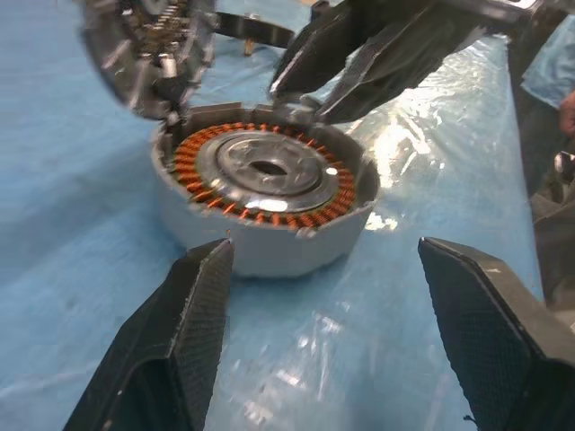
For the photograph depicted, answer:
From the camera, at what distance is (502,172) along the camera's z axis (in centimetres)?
27.0

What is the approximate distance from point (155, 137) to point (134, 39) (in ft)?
0.113

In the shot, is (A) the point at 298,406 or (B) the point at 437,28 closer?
(A) the point at 298,406

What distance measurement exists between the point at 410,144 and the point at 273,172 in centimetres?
15.7

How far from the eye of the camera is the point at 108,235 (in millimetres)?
139

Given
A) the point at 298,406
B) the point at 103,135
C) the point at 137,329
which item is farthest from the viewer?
the point at 103,135

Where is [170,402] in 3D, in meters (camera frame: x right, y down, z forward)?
(-0.022, 0.033, 0.063)

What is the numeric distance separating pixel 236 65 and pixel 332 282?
0.778 ft

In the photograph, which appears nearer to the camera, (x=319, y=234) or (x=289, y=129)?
(x=319, y=234)

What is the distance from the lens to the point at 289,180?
0.464 feet

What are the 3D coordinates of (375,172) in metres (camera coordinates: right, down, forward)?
(0.036, -0.019, 0.149)

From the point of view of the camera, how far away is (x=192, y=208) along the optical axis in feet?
0.376

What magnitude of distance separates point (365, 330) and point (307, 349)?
2.5 cm

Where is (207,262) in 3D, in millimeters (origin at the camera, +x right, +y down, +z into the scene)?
(-20, 10, 84)

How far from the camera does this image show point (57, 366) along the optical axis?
0.100 metres

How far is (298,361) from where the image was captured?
0.385ft

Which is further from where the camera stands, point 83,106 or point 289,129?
point 83,106

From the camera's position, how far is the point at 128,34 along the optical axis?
11.8cm

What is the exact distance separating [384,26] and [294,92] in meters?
0.050

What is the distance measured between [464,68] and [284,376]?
1.715ft

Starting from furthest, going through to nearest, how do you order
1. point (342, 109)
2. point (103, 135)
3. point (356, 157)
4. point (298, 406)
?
point (103, 135), point (356, 157), point (342, 109), point (298, 406)

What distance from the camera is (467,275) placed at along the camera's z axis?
7.7 cm

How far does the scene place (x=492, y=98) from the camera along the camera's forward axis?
1.352 ft
